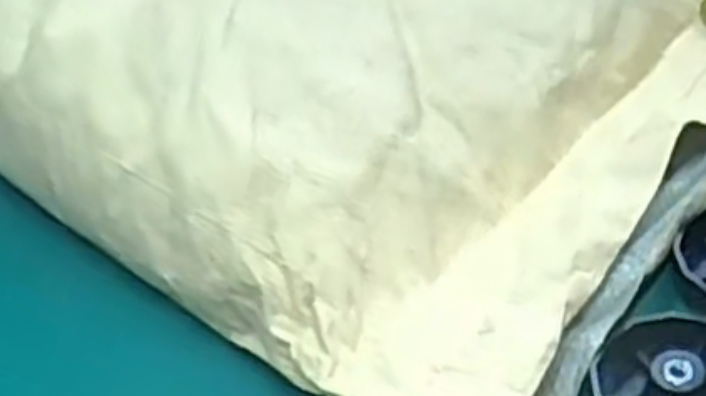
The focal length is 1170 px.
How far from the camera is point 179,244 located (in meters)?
0.533

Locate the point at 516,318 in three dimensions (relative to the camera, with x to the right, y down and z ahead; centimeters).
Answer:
(6.8, 5.0, 48.8)

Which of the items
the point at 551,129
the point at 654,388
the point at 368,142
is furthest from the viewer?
the point at 551,129

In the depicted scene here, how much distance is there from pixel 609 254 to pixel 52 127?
0.274 meters

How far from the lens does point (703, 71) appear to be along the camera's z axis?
0.653m

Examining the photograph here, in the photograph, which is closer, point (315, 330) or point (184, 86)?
point (315, 330)

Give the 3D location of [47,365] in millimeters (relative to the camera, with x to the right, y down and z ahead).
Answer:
(-141, 77, 543)

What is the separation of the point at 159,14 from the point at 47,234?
0.125 metres

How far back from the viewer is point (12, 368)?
21.44 inches

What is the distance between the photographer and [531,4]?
0.623m

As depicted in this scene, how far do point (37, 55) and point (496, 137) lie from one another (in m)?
0.229

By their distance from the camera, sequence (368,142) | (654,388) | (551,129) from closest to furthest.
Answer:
(654,388) → (368,142) → (551,129)

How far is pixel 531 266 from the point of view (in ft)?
1.662

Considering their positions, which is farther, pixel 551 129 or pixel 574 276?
pixel 551 129

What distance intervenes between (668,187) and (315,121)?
17.7 cm

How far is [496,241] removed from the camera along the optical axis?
527 mm

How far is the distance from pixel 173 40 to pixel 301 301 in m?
0.155

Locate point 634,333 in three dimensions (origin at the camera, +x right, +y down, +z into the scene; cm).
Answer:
(12.1, 5.8, 50.0)

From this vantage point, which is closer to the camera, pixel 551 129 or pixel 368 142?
pixel 368 142

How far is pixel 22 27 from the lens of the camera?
23.98 inches

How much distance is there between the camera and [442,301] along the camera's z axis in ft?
1.644

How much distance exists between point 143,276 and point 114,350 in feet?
0.124

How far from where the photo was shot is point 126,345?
21.39 inches
